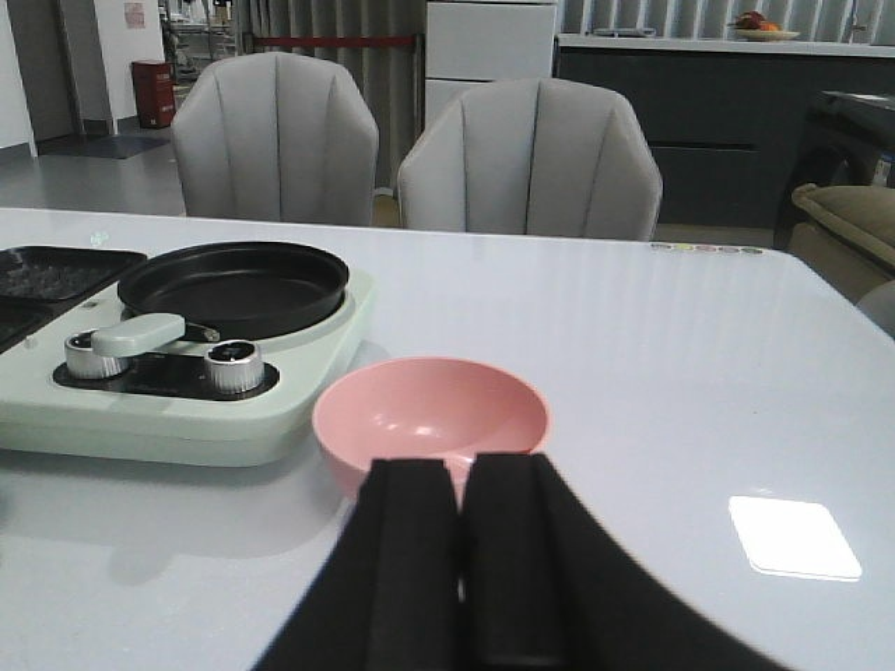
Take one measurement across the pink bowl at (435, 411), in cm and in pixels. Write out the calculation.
True size ≈ 12.7 cm
Opposite edges: (312, 421), (545, 433)
Size in the image = √((545 − 312)² + (433 − 421)²) = 233 px
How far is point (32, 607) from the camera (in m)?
0.328
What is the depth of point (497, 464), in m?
0.110
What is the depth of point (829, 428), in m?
0.496
